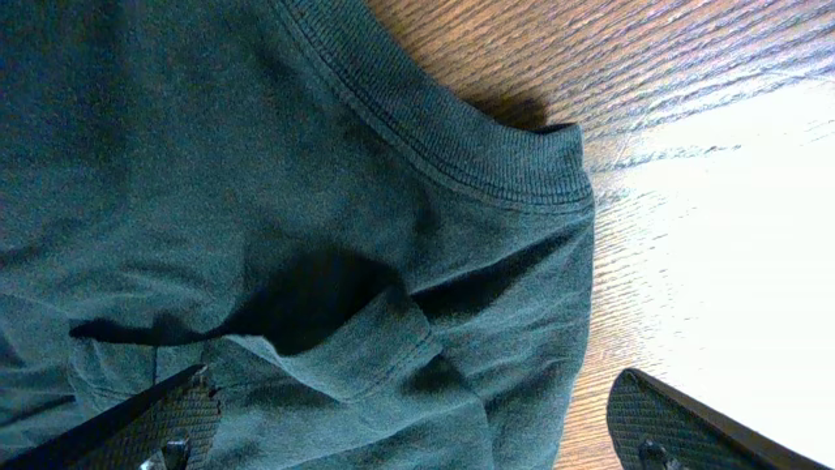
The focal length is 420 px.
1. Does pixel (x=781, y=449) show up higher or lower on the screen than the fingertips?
Lower.
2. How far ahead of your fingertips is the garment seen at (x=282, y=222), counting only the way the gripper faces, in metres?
Approximately 0.065 metres.
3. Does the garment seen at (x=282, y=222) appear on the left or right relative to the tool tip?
Left.
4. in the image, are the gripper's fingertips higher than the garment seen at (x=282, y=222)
No.
